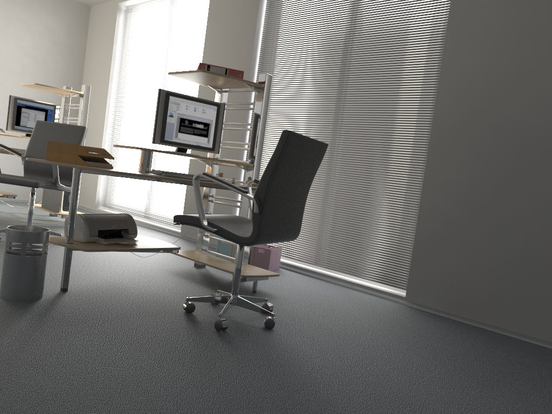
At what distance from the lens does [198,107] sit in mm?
3428

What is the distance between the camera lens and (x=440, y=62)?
3.60 metres

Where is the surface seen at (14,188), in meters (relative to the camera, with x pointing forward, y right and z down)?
(6.71, -3.66, -0.25)

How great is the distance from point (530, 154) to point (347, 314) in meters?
1.57

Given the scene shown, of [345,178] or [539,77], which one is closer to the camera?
[539,77]

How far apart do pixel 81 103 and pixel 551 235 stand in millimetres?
4772

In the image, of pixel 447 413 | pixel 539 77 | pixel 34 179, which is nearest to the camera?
pixel 447 413

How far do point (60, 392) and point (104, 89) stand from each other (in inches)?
232

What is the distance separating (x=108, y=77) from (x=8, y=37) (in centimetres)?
134

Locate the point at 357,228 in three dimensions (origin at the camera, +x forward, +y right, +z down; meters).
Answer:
(4.01, 0.68, 0.18)

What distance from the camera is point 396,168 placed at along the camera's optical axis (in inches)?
149

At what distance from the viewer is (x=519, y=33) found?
125 inches

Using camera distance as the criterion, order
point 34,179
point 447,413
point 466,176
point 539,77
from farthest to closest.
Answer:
point 34,179, point 466,176, point 539,77, point 447,413

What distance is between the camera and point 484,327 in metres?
3.21

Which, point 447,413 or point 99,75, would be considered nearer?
point 447,413

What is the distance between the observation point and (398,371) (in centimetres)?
221

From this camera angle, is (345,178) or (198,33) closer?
(345,178)

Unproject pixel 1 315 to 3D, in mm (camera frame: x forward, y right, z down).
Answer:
(2234, -1281, 508)

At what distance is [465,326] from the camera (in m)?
3.18

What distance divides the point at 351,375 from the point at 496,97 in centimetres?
222

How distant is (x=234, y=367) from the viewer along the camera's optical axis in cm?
200

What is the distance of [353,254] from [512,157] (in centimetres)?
145

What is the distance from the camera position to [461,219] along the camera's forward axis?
337 centimetres
